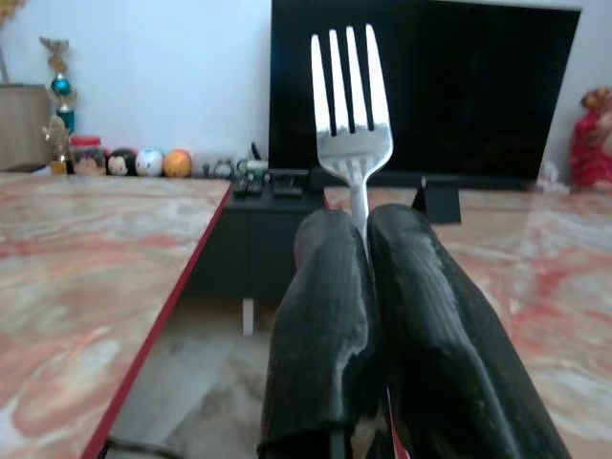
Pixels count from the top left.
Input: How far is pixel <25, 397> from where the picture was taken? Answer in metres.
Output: The z-distance from the camera to pixel <25, 397> is 0.27 meters.
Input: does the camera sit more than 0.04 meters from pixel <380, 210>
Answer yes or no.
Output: yes
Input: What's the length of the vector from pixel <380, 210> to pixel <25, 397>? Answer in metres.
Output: Measured point to point, pixel <380, 210> and pixel <25, 397> are 0.31 meters apart.
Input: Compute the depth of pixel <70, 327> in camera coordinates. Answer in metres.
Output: The image puts pixel <70, 327> at a depth of 0.35 meters.
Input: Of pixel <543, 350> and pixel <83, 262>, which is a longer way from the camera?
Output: Ranking pixel <543, 350> and pixel <83, 262> by depth, the farther comes out as pixel <83, 262>.
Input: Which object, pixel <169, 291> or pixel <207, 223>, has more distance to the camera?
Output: Of pixel <169, 291> and pixel <207, 223>, the more distant from the viewpoint is pixel <207, 223>.
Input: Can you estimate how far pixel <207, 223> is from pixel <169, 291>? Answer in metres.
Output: Pixel <169, 291> and pixel <207, 223> are 0.21 meters apart.
